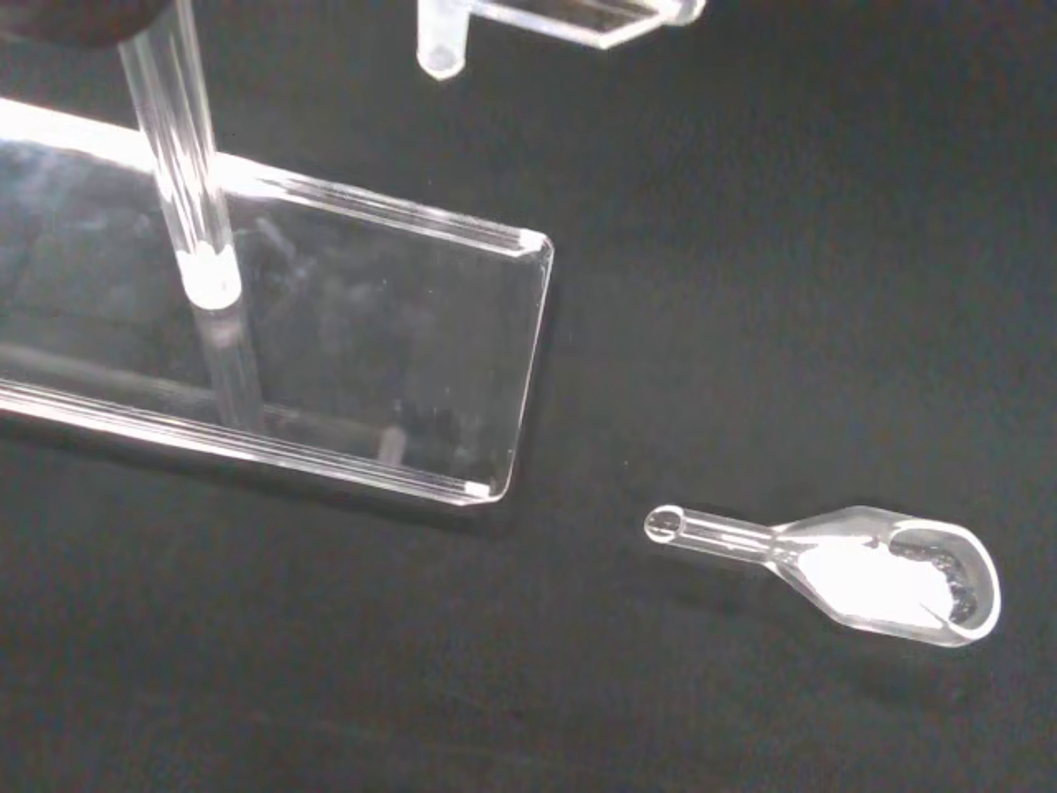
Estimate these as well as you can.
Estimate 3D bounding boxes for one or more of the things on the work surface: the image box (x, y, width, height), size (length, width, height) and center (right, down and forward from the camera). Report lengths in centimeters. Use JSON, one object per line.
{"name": "clear plastic scoop", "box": [644, 506, 357, 142], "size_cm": [10.3, 3.2, 1.8], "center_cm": [8.8, 5.0, 30.2]}

